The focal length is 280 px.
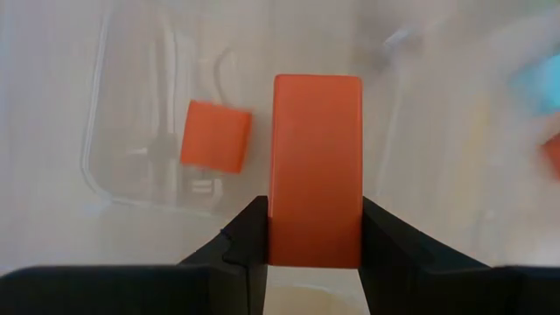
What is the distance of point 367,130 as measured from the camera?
6.99 inches

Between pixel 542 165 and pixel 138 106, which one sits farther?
pixel 542 165

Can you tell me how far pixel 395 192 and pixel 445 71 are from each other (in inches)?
3.41

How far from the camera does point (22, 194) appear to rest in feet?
0.50

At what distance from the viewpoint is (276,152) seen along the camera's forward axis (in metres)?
0.09

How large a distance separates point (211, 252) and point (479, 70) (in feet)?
0.69

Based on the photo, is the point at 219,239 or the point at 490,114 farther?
the point at 490,114

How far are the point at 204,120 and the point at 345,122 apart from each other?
0.07m

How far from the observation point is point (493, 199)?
0.641 feet

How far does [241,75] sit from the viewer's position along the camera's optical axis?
165mm

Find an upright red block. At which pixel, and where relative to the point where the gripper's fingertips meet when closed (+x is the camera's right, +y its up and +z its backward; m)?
(315, 166), offset (0.000, 0.017, 0.022)

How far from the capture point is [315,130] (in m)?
0.09

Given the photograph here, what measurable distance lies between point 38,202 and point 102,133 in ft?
0.17

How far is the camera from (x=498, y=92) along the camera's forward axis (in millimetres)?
191

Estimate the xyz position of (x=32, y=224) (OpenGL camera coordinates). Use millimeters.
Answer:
(-137, -35, -153)

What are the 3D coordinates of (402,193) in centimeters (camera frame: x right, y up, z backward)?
(7.8, -2.2, -18.4)

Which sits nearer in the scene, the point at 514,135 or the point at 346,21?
the point at 346,21

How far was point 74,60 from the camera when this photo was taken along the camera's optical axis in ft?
0.50
